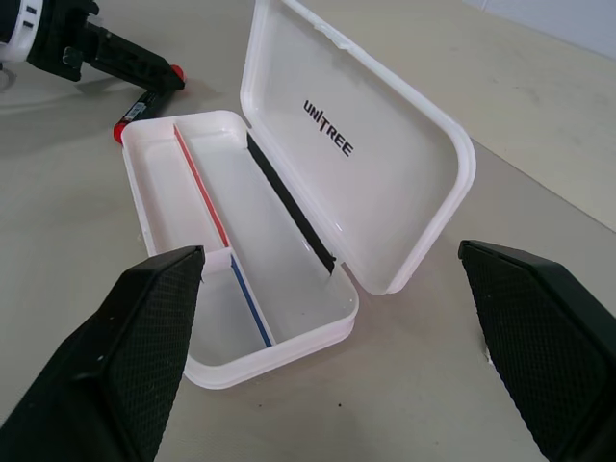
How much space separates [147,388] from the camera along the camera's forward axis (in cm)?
6.6

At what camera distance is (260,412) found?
6.24 inches

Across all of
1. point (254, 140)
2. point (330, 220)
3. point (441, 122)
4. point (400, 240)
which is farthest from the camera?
point (254, 140)

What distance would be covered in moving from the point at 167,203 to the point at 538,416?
22.0 cm

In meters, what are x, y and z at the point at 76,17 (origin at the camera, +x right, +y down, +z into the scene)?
(-0.155, -0.145, 0.255)

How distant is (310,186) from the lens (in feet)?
0.761

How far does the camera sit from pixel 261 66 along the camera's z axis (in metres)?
0.271

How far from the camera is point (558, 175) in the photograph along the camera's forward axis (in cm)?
31.6

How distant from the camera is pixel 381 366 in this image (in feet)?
0.585

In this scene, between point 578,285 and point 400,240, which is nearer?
point 578,285

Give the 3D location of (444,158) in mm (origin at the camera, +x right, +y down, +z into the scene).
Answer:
(53, -28, 143)

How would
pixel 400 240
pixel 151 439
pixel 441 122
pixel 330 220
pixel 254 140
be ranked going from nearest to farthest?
pixel 151 439 → pixel 441 122 → pixel 400 240 → pixel 330 220 → pixel 254 140

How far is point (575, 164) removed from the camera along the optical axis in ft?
1.093

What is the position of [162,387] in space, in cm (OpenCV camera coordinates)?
(-2.7, 3.0, 7.2)

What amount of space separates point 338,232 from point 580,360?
0.504 feet

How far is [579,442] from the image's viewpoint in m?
0.060

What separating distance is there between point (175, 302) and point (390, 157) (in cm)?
12.1

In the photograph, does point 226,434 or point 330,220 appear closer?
point 226,434

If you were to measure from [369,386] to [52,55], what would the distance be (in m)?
0.286

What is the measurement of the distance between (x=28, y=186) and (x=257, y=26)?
0.184 metres

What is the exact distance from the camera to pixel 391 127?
0.550 feet

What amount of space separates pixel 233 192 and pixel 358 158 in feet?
0.322

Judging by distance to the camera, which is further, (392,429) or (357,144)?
(357,144)
